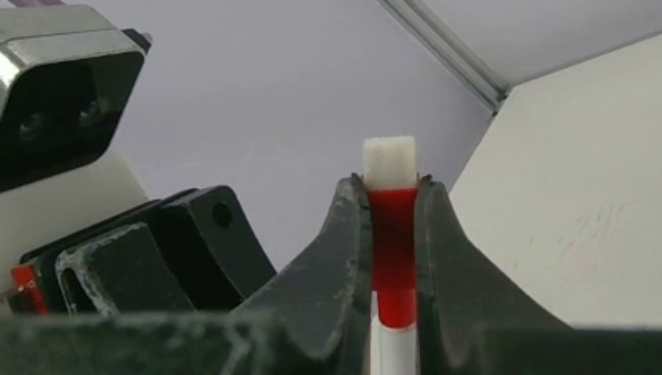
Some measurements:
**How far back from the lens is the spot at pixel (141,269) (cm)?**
Looks like 18cm.

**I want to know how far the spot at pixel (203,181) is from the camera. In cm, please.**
Roughly 75cm from the viewpoint.

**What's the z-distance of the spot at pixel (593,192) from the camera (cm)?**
Somewhere near 55cm.

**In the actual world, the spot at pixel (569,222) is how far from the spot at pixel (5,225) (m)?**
roughly 0.45m

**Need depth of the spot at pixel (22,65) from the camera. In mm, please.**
It's about 160mm away.

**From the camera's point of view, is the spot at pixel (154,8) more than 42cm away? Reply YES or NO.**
YES.

